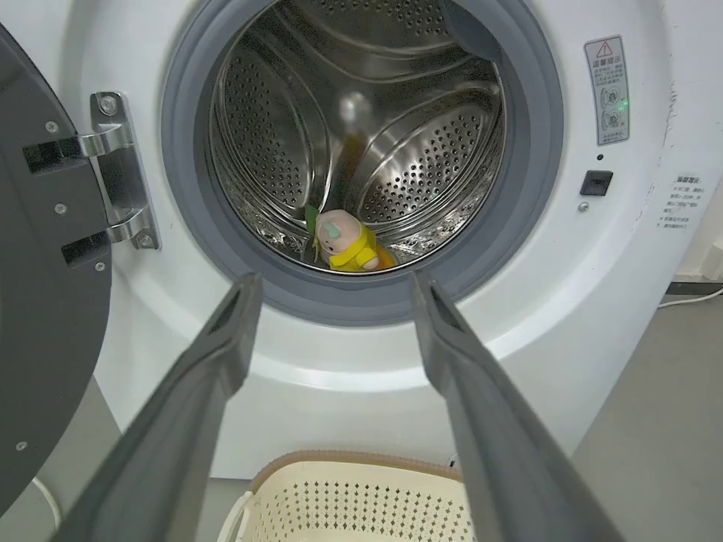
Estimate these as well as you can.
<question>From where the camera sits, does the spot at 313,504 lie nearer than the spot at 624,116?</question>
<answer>No</answer>
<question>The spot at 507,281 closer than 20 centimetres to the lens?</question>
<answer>No</answer>
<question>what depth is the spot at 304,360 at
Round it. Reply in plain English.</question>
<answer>From the viewpoint of this photo, the spot at 304,360 is 43 centimetres away.</answer>
